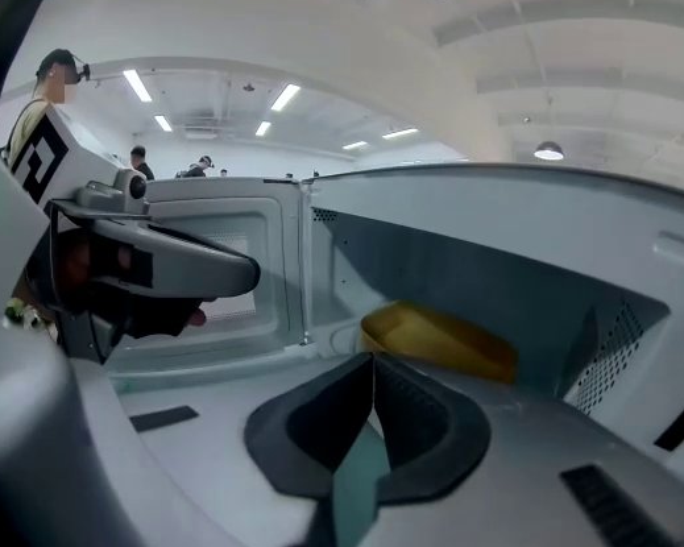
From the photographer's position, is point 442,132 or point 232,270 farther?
point 442,132

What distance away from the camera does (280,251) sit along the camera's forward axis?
247 mm

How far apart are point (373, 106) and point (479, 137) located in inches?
102.83

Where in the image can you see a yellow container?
(438, 339)

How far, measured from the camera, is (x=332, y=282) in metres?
0.308

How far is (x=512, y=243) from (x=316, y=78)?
2469 millimetres

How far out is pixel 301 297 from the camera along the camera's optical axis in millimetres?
282

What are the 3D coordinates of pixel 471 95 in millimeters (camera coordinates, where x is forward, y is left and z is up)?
(2339, -2288, 3318)

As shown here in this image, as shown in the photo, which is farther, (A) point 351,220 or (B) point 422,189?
(A) point 351,220

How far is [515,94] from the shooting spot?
74.41 inches

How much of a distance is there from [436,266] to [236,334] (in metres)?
0.371

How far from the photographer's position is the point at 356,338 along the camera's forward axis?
270mm

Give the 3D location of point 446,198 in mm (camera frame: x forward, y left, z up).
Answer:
(77, -46, 34)

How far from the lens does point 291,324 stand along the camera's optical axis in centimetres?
29.1

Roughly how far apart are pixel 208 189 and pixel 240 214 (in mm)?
45

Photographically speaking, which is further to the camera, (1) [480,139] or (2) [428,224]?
(1) [480,139]

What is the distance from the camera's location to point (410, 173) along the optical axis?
0.092m

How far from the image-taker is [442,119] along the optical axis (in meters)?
2.375
